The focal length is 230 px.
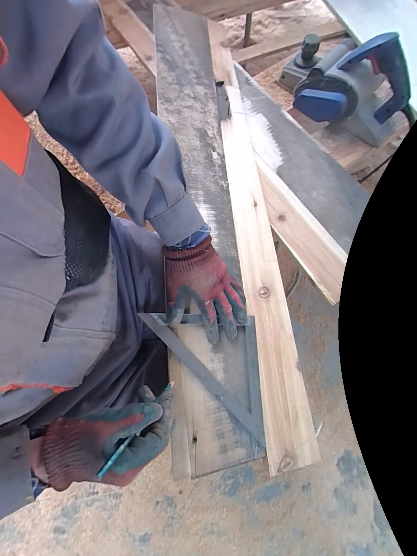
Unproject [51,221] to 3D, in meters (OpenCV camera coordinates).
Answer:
(-0.151, -0.055, 0.223)

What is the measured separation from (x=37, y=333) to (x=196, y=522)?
3.670ft

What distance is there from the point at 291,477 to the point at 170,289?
1.013 m

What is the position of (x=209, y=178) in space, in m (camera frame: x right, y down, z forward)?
(0.002, -0.213, 0.495)

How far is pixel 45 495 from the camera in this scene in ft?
3.043

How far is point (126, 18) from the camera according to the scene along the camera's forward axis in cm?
67.2

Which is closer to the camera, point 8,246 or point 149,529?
point 8,246

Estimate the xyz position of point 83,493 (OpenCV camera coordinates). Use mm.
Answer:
(-494, 852, 914)

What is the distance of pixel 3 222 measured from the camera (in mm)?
176

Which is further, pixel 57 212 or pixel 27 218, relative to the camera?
pixel 57 212

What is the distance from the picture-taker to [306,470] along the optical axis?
2.991ft

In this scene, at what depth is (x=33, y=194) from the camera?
200mm

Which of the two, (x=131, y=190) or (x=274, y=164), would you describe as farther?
(x=274, y=164)

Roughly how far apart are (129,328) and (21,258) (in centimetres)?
21.1

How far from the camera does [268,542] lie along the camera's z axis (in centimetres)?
87.0

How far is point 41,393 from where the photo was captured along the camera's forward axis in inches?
10.41

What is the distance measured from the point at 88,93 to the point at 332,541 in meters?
1.471

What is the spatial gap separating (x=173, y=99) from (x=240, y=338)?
21.25 inches

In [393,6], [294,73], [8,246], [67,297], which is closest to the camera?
[8,246]

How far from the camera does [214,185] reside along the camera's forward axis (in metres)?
0.495

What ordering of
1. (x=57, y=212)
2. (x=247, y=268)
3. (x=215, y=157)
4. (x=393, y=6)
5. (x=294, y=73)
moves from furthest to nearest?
(x=393, y=6)
(x=294, y=73)
(x=215, y=157)
(x=247, y=268)
(x=57, y=212)

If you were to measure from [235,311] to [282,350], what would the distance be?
127 mm

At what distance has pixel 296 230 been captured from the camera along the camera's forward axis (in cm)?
52.1
